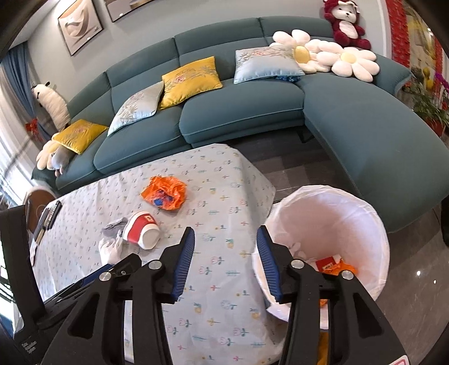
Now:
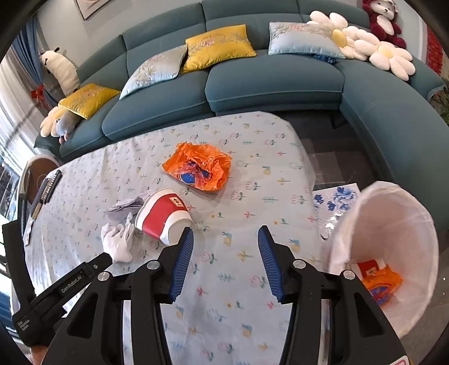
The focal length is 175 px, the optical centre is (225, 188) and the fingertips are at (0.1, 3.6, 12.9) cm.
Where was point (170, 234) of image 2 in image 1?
[144, 240]
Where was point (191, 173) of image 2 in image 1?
[161, 198]
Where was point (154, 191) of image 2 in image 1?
[135, 212]
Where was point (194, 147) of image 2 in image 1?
[163, 179]
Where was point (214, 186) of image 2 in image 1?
[173, 206]
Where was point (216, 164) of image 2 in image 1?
[175, 190]
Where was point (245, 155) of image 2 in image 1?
[199, 181]
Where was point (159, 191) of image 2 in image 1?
[138, 212]
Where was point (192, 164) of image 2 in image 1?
[162, 192]
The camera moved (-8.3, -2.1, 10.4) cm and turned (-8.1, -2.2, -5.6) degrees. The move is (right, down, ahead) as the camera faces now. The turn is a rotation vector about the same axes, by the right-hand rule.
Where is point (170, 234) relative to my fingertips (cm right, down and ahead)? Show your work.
In image 1: (144, 240)
Lens distortion: too large to triangulate
Depth by eye: about 22.8 cm
Right of the camera: about -7.6 cm
Down from the camera: about 6.3 cm
Offset = (right, down, depth) - fingertips = (-7.6, 6.3, 22.8) - (0.1, 3.6, 12.9) = (-7.7, 2.7, 9.9) cm
If I closed now, would that point be between the fingertips? no
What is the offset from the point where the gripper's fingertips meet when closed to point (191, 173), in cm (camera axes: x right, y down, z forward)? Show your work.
In image 1: (161, 198)
Lens distortion: too large to triangulate
Depth by eye: about 32.2 cm
Right of the camera = (x - centre x) * depth / focal length = (191 - 225) * 32.2 / 175 = -6.3 cm
Down from the camera = (y - centre y) * depth / focal length = (173 - 188) * 32.2 / 175 = -2.8 cm
Offset = (right, down, depth) - fingertips = (-6.3, -2.8, 32.2) - (0.1, 3.6, 12.9) = (-6.4, -6.4, 19.3) cm
If I closed now, would that point be between the fingertips? no
